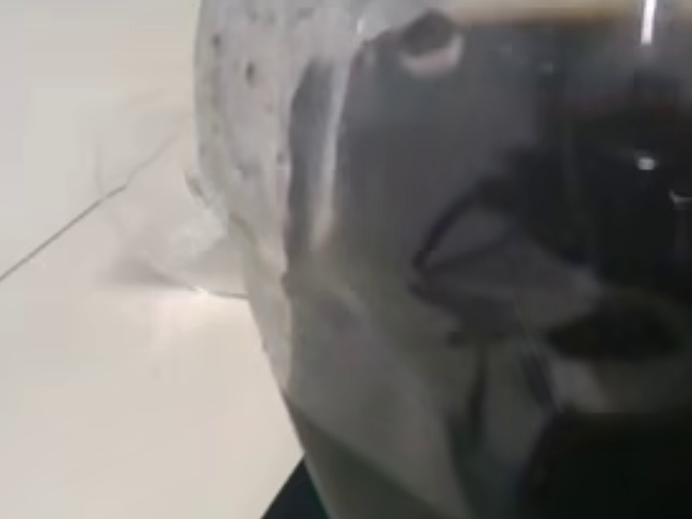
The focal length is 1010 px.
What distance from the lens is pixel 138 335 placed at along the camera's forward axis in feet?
0.98

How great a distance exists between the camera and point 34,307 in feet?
1.03

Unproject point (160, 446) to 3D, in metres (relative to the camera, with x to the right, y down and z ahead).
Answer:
(-0.044, 0.046, 0.259)

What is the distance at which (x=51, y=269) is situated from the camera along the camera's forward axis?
331 mm

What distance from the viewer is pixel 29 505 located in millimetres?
246

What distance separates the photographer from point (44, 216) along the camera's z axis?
363mm

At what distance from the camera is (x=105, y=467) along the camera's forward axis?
0.836 ft

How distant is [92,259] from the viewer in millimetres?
332

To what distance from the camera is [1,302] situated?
0.32 m

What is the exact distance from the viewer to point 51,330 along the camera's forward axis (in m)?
0.30
